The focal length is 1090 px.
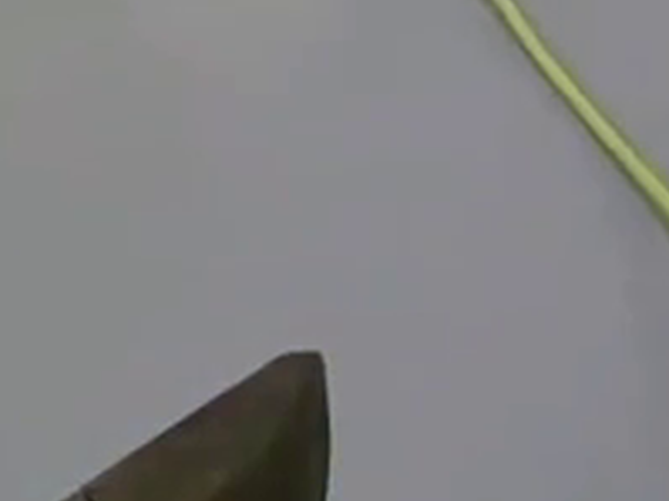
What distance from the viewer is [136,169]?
33.9 centimetres

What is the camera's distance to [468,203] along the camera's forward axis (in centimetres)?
31.0

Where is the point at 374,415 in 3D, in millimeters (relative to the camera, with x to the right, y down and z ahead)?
(11, 40, 271)

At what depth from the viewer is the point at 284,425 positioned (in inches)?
3.48

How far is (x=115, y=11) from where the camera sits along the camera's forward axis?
0.392 metres

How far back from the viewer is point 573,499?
0.813 feet

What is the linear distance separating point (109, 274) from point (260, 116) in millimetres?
70

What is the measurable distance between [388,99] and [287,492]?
0.262m

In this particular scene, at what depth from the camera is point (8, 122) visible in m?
0.362

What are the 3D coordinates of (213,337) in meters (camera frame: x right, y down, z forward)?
(-0.030, 0.023, 0.294)

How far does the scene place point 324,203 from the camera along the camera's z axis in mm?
319

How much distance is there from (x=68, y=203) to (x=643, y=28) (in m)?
0.187

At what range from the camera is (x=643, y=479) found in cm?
24.7

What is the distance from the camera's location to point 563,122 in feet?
1.061

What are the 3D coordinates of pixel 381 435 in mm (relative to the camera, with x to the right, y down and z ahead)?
(12, 45, 267)
